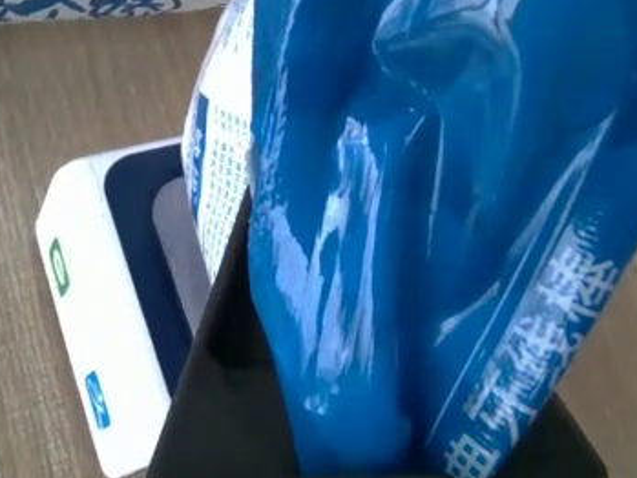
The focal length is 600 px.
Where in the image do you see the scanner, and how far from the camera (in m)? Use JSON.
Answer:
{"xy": [125, 332], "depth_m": 0.159}

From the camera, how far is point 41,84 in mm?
230

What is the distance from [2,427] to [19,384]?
14mm

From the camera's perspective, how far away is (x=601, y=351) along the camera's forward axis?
313 mm

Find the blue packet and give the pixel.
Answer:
(480,168)

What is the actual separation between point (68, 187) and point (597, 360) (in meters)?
0.27

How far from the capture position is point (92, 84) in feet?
0.79

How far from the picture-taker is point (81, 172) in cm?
16.4

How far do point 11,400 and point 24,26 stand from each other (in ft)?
0.50

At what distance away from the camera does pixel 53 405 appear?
0.622ft

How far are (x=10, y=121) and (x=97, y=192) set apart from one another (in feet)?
0.28

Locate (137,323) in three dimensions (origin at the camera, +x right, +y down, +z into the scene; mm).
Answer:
(-48, 22, 157)

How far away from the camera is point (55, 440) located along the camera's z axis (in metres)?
0.19

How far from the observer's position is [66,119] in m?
0.23

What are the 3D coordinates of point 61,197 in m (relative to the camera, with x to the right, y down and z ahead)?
(-0.075, -0.012, 0.168)

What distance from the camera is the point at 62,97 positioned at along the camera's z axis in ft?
0.76

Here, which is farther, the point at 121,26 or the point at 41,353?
the point at 121,26
